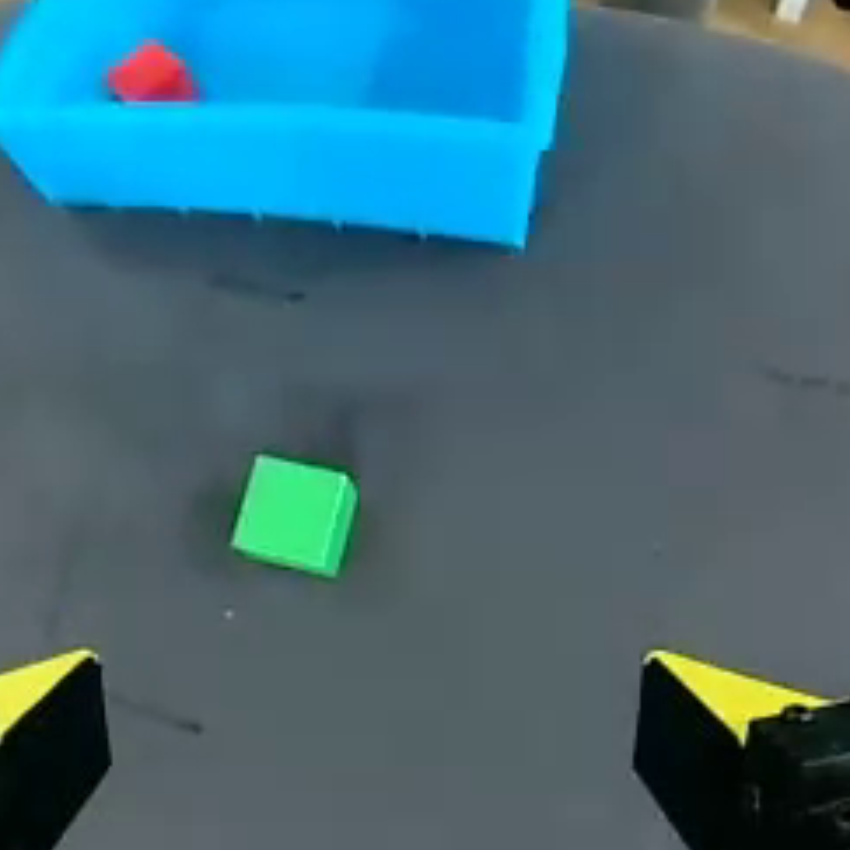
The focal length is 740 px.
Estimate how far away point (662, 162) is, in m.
0.280
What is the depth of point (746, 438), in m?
0.240
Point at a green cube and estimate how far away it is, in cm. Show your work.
Pixel: (292, 526)
Opposite edges: (242, 500), (347, 528)
Size in pixels = sqrt((347 - 242)^2 + (528 - 500)^2) = 109 px
Physical size ≈ 3.3 cm
Depth = focal length * physical size / size in pixels = 740 * 3.3 / 109 = 22.4 cm
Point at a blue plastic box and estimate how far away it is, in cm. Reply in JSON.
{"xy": [362, 19], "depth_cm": 32.1}
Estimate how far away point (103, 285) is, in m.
0.286
